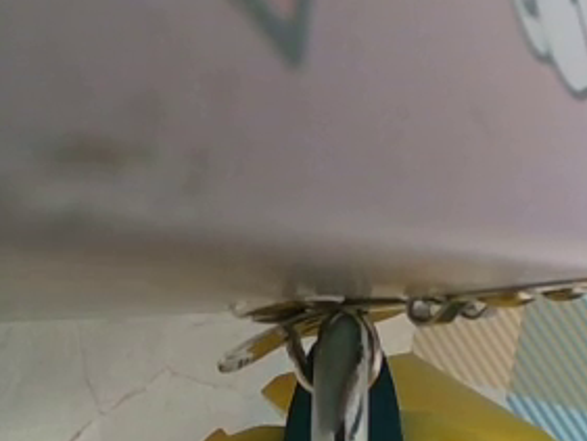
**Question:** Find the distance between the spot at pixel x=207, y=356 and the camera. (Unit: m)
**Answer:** 0.298 m.

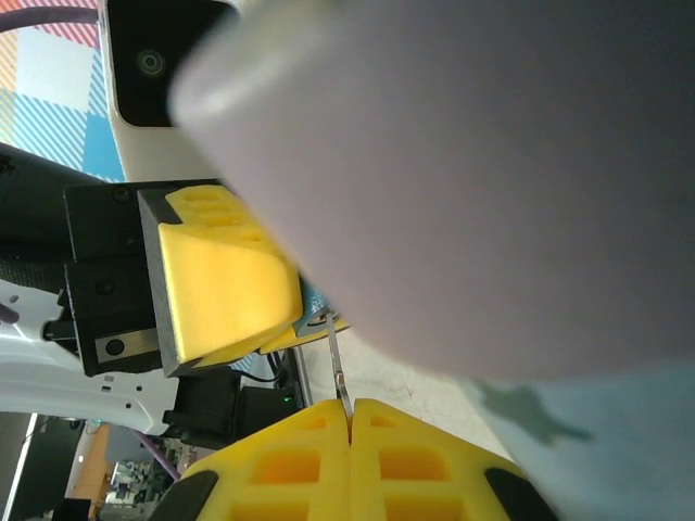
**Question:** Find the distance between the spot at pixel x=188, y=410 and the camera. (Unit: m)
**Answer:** 0.445 m.

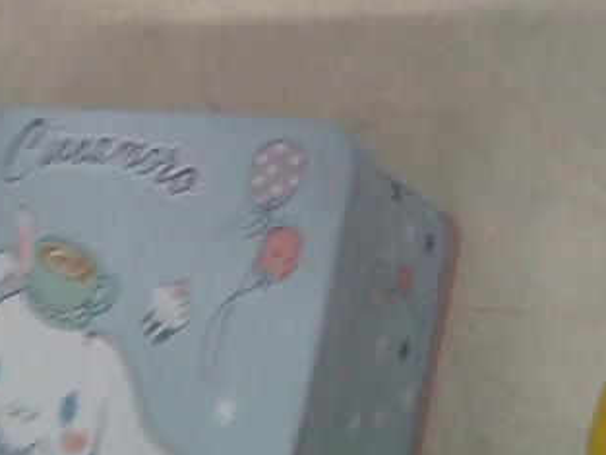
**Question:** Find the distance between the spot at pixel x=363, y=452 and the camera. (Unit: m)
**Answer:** 0.194 m.

